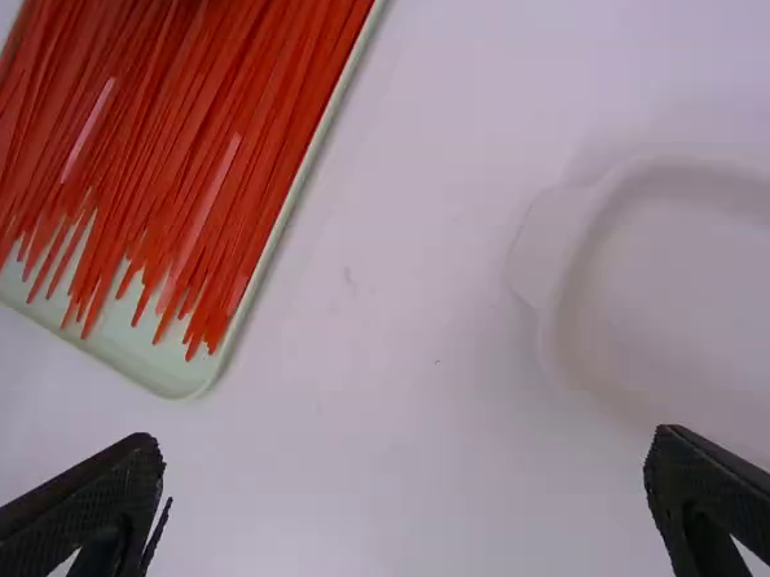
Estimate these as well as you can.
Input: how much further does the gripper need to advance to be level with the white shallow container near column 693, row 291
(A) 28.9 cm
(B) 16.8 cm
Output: (B)
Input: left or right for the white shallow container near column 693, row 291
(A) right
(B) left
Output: (A)
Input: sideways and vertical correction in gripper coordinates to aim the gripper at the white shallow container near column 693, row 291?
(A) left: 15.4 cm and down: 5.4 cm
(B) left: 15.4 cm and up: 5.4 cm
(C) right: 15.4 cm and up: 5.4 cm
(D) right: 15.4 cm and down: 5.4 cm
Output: (D)
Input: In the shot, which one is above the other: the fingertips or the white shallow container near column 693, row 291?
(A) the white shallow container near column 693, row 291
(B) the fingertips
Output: (A)
